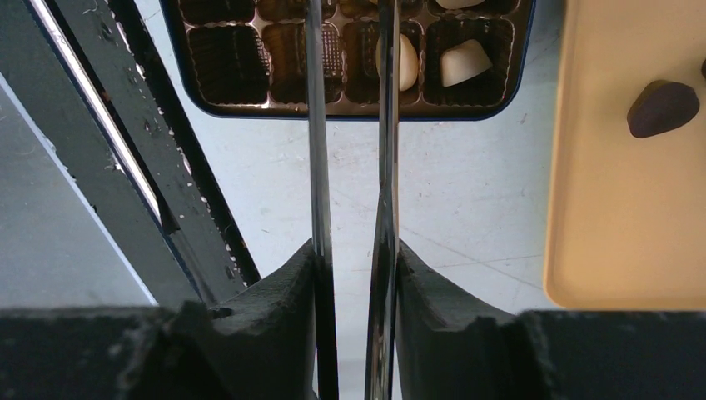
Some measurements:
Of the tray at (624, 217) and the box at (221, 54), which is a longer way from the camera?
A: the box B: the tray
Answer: B: the tray
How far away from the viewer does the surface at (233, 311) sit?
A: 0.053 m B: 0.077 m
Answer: B: 0.077 m
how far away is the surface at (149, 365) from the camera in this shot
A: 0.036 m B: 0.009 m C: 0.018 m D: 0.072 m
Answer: A: 0.036 m
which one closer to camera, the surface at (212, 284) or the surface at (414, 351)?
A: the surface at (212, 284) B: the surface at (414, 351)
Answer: B: the surface at (414, 351)
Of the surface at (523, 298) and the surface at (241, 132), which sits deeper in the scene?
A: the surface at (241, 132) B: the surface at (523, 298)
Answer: B: the surface at (523, 298)
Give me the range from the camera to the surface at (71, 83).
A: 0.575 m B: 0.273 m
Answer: B: 0.273 m
